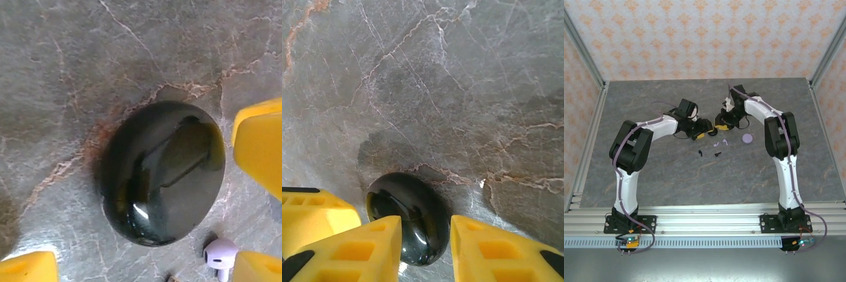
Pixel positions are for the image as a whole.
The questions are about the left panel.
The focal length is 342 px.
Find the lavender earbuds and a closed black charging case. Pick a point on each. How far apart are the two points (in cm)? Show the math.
Lavender earbuds: at (221, 255), depth ≈ 16.1 cm
Closed black charging case: at (161, 170), depth ≈ 10.1 cm
Offset in the image plane ≈ 5.6 cm
Depth offset = 16.1 − 10.1 = 6.0 cm
Distance = √(offset in the image plane² + depth offset²) = √(5.6² + 6.0²) = 8.2 cm
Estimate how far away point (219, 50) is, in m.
0.135
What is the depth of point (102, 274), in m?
0.124
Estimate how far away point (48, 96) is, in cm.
9.3
